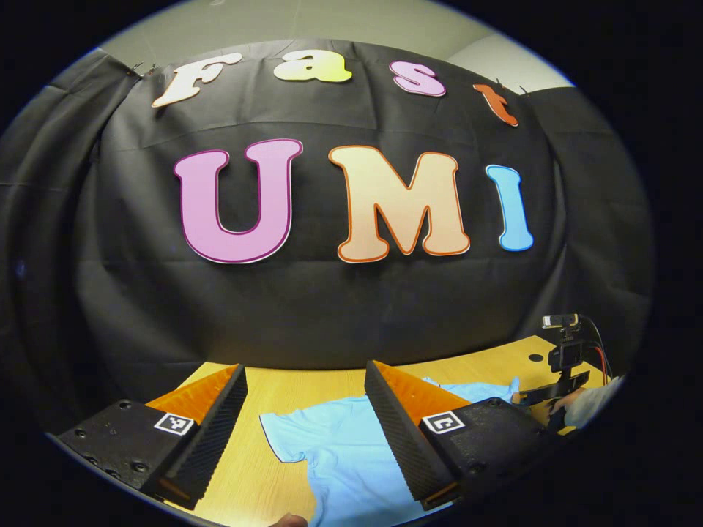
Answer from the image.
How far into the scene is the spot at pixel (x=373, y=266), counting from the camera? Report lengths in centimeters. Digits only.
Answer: 49.9
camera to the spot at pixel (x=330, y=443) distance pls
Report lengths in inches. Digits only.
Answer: 10.9
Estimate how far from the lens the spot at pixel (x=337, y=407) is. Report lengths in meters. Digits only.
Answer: 0.386
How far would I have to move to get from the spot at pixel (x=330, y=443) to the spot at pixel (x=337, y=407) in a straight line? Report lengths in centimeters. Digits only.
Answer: 10.9
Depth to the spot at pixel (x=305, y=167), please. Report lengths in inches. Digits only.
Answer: 18.1
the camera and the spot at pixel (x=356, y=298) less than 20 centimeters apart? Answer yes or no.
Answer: no
